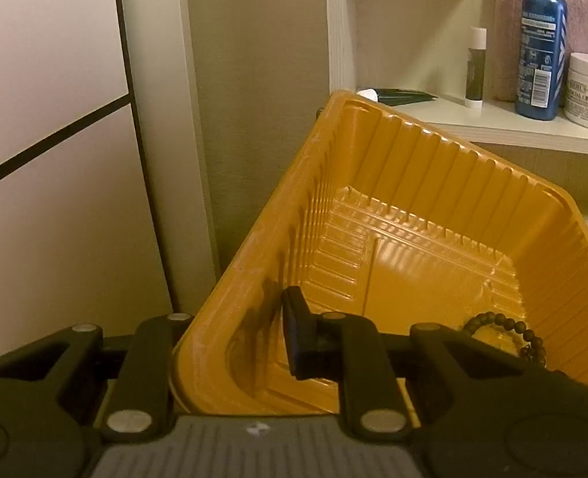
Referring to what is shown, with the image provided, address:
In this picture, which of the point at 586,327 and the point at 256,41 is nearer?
the point at 586,327

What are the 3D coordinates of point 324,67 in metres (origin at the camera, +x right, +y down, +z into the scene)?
(0.032, -0.171, 0.413)

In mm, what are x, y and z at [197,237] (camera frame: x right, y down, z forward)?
(-115, -1, 510)

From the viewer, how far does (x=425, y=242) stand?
0.306 meters

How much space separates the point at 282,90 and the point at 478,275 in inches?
10.74

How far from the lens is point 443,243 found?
1.029ft

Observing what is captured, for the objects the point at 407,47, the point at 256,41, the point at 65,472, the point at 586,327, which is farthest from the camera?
the point at 256,41

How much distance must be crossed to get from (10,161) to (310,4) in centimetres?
30.9

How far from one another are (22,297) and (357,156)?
296mm

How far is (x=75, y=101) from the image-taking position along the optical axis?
33.2 centimetres

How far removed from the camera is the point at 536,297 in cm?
27.8

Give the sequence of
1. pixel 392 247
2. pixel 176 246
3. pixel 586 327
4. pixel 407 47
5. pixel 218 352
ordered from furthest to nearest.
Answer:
pixel 176 246
pixel 407 47
pixel 392 247
pixel 586 327
pixel 218 352

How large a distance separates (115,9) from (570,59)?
0.424 metres

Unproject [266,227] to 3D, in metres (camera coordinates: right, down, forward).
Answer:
(-0.010, -0.004, 0.153)

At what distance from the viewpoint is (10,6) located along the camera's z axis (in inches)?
9.35

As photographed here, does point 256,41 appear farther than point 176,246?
No

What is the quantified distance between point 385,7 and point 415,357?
0.359 m

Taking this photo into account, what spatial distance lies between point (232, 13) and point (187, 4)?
50 millimetres

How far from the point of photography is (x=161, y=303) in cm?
53.2

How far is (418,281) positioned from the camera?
0.892 feet

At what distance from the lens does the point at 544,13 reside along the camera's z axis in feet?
0.889

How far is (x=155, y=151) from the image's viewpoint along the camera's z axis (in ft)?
1.470

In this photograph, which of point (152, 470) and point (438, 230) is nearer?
point (152, 470)
